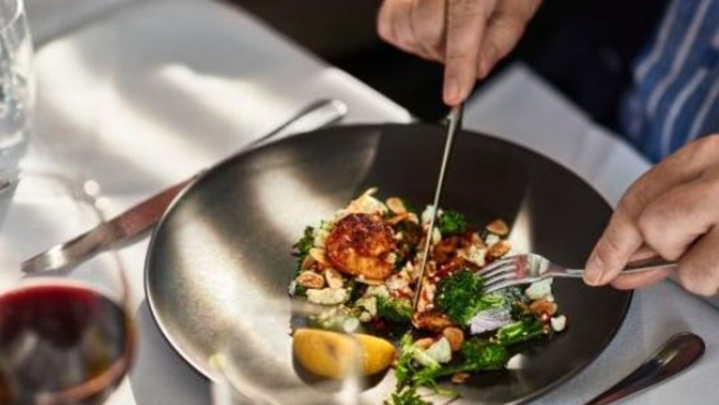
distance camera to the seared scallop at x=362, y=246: 1058 mm
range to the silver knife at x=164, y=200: 1133 mm
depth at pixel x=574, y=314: 1039 mm
